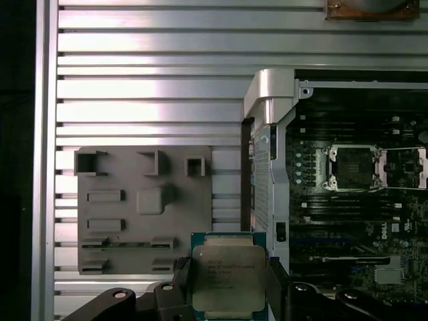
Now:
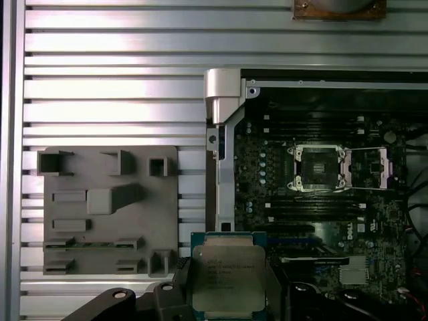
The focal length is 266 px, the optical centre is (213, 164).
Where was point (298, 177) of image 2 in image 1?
[333, 177]
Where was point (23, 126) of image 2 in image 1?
[56, 126]
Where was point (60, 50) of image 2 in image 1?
[93, 50]
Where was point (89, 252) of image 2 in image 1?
[124, 252]
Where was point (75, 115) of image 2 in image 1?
[108, 115]
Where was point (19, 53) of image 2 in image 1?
[52, 54]
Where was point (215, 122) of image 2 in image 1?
[267, 122]
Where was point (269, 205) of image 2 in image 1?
[305, 205]
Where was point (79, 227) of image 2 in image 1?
[114, 227]
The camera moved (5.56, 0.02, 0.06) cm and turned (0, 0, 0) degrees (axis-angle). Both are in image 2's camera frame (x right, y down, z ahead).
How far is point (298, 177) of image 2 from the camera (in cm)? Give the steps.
In image 1: (333, 177)
Lens distortion: small
With the camera's turn undone = (333, 177) rotated by (0, 0, 0) degrees = (333, 177)
Shift in x = 333 - 298 = 35 px
Pixels from centre = 333 - 213 = 120 px
Depth = (focal length × move right - pixels from centre × move ahead) / shift = (266 × 5.56 - 120 × 0.06) / 35 = (1478.96 - 7.2) / 35 = 1471.76 / 35 = 42.1 cm
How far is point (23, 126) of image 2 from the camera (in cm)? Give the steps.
In image 1: (56, 126)
Lens distortion: small
With the camera's turn undone = (56, 126) rotated by (0, 0, 0) degrees = (56, 126)
Shift in x = 56 - 23 = 33 px
Pixels from centre = 56 - 213 = -157 px
Depth = (focal length × move right - pixels from centre × move ahead) / shift = (266 × 5.56 - (-157) × 0.06) / 33 = (1478.96 - (-9.42)) / 33 = 1488.38 / 33 = 45.1 cm
